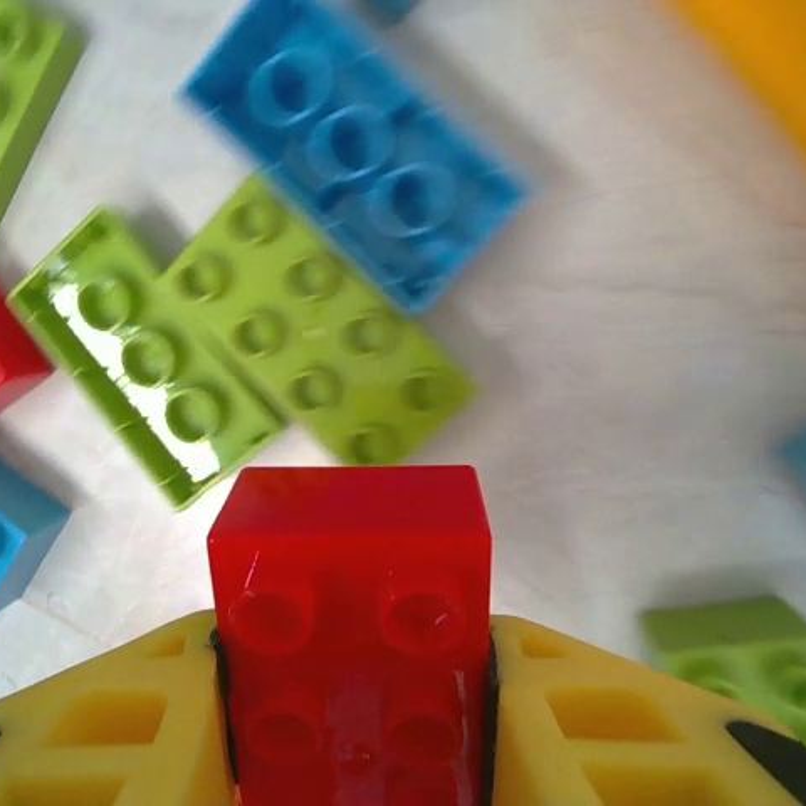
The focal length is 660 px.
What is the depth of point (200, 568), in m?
0.167
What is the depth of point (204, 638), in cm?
8.1
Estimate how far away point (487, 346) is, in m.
0.148
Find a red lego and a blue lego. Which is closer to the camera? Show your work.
Red lego: at (350, 571), depth ≈ 6.9 cm
Blue lego: at (298, 83), depth ≈ 12.6 cm
Depths: 6.9 < 12.6
Answer: red lego
